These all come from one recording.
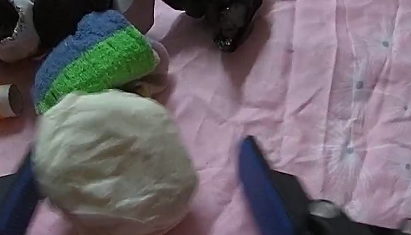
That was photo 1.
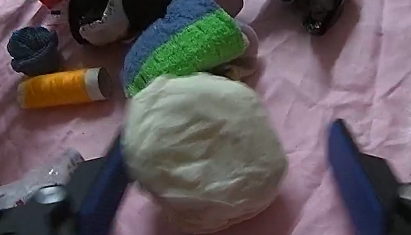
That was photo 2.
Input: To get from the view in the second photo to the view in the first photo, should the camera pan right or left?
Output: right
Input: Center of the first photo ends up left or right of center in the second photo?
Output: right
